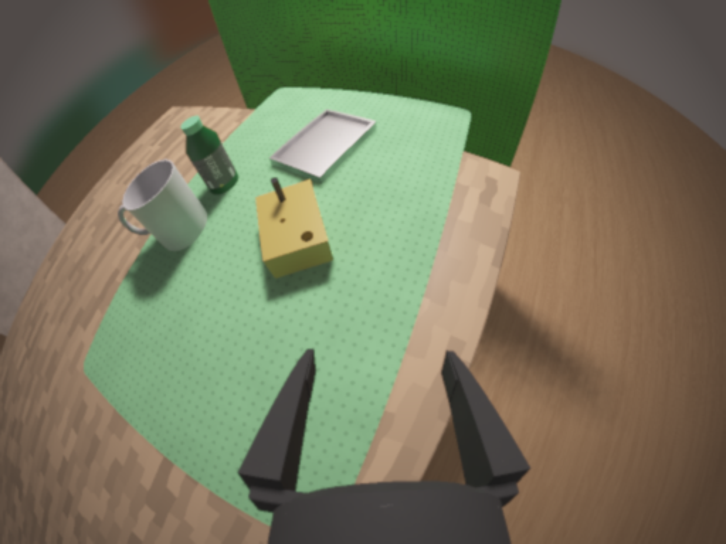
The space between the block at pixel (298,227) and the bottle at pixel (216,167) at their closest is 4 inches.
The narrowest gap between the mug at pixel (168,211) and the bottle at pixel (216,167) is 1 inch.
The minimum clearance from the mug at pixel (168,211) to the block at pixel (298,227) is 4 inches.
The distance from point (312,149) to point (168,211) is 9 inches.
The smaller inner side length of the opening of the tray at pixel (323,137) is 4 inches.
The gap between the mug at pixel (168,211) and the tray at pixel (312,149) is 5 inches.
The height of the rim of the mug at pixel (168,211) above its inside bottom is 4 inches.
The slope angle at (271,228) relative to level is 0°.
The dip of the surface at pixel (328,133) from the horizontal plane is 0°.
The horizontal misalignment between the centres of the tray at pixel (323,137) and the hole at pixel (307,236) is 8 inches.
